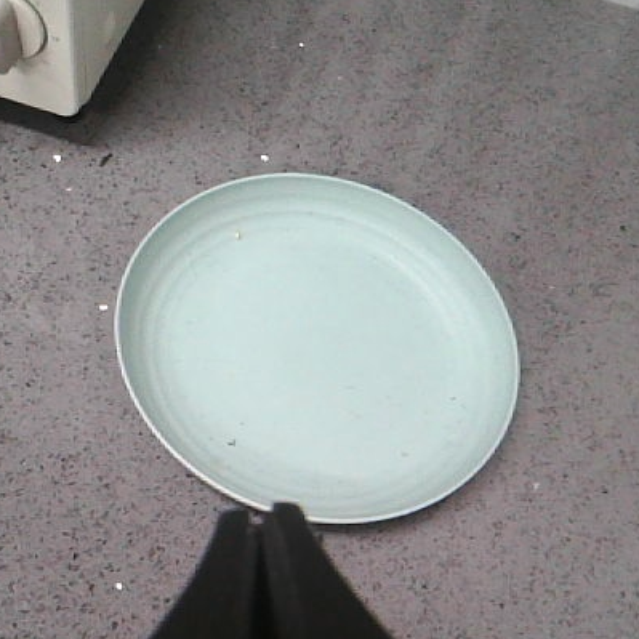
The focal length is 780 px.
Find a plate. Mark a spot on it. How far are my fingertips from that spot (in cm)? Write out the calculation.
Where the fingertips would meet: at (271, 565), depth ≈ 11.7 cm
Plate: at (316, 345), depth ≈ 40.8 cm
Ahead = object depth - fingertip depth = 40.8 - 11.7 = 29.1 cm
Right of the fingertips ≈ 2.5 cm
Down from the fingertips ≈ -3.6 cm
Straight-line distance = √(ahead² + right² + down²) = √(29.1² + 2.5² + (-3.6)²) = 29.4 cm
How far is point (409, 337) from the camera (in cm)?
41.8
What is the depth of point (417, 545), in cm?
36.3
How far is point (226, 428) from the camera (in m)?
0.375
